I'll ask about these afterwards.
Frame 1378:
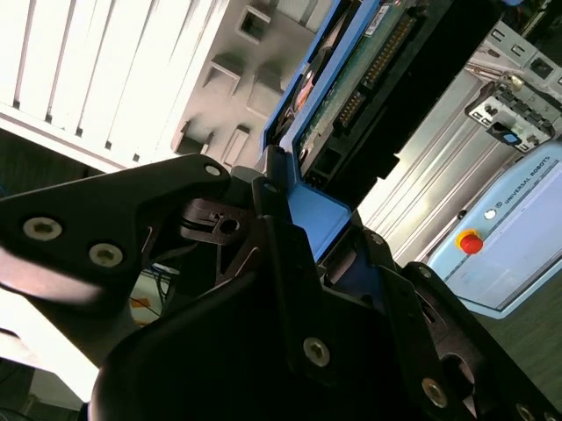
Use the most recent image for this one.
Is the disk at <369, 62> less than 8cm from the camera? No
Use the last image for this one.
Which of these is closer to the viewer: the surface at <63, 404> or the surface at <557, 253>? The surface at <557, 253>
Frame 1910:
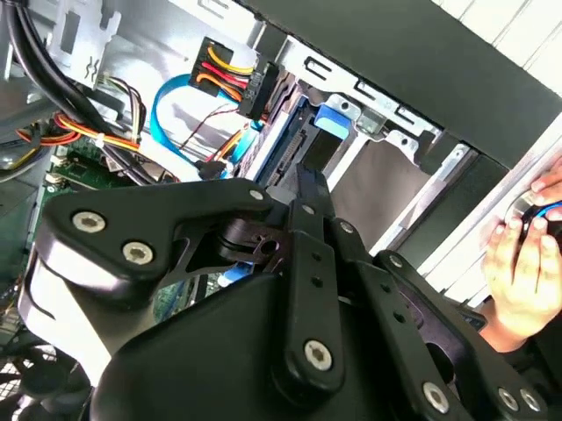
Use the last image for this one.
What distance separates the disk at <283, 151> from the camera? Roughly 18.1cm
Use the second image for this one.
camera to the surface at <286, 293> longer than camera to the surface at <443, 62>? No
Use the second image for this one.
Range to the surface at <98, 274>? Roughly 6.6cm
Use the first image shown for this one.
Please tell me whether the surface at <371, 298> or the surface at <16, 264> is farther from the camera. The surface at <371, 298>
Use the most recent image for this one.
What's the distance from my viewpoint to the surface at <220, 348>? Roughly 6.5cm
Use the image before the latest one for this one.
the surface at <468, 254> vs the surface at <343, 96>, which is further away The surface at <468, 254>
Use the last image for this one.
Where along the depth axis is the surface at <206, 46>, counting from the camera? Roughly 15.9cm
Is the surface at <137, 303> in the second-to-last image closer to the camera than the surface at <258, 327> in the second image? No
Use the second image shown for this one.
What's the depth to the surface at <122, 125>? Roughly 31.4cm
